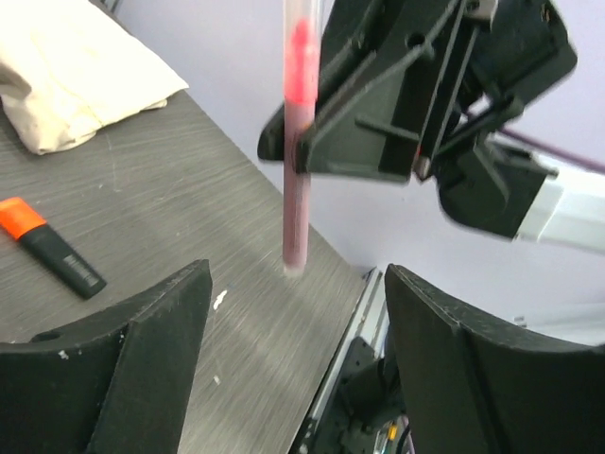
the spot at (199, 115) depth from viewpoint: 25.2 inches
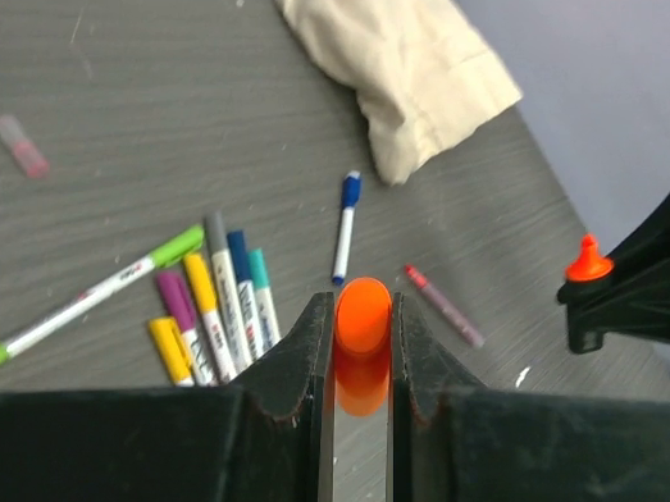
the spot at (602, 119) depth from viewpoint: 26.6 inches
